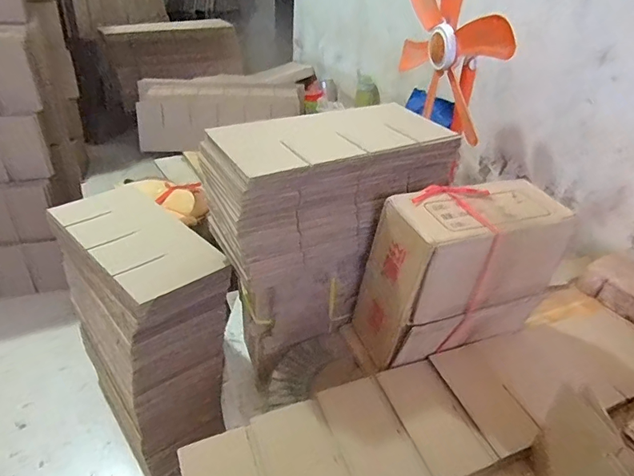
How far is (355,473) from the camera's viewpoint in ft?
1.858

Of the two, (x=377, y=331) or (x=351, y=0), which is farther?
(x=351, y=0)

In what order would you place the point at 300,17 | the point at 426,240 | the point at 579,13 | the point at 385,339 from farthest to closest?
the point at 300,17 → the point at 579,13 → the point at 385,339 → the point at 426,240

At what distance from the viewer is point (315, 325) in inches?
30.71

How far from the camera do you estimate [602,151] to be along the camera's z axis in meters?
1.049

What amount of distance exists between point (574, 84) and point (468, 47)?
1.172ft

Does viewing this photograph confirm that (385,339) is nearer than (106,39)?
Yes

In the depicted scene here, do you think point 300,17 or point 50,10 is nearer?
point 50,10

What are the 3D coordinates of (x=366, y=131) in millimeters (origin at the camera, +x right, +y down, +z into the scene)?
(77, -166, 702)

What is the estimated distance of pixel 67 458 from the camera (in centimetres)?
92.3

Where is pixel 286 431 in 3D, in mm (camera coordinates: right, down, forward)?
(-41, 260, 602)

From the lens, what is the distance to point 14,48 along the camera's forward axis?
1.044 meters

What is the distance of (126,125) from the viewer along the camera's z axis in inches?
79.06

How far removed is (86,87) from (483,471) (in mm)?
1970

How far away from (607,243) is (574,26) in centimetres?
53.4

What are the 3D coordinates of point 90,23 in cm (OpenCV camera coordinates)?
(-94.0, -88.7, 185.5)

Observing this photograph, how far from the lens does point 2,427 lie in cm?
97.5

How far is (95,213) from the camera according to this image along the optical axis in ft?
2.753

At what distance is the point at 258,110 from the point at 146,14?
3.301 ft

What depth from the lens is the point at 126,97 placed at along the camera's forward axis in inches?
77.06

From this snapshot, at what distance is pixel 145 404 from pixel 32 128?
77.6 cm

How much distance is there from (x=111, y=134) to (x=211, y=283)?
1554 mm

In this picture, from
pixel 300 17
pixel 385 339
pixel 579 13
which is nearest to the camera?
pixel 385 339
